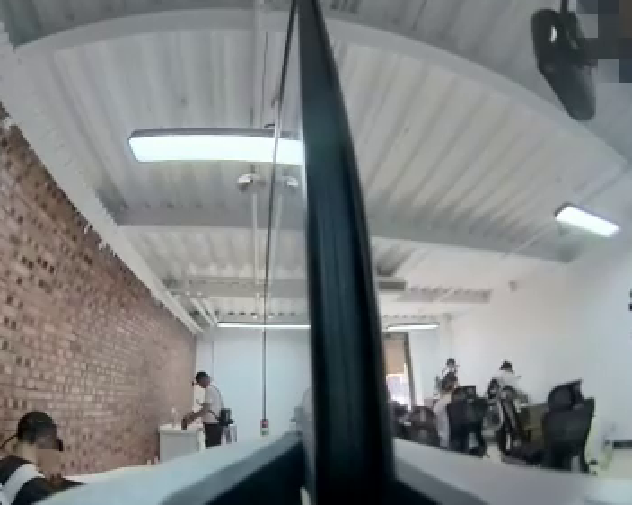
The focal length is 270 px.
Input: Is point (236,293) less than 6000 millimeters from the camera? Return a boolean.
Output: true
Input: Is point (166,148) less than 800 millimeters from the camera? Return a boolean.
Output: false
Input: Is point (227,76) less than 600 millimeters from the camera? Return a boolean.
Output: false
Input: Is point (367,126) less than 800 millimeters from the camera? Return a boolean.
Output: false
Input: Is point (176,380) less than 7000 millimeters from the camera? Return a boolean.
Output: true
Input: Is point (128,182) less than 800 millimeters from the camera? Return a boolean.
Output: false
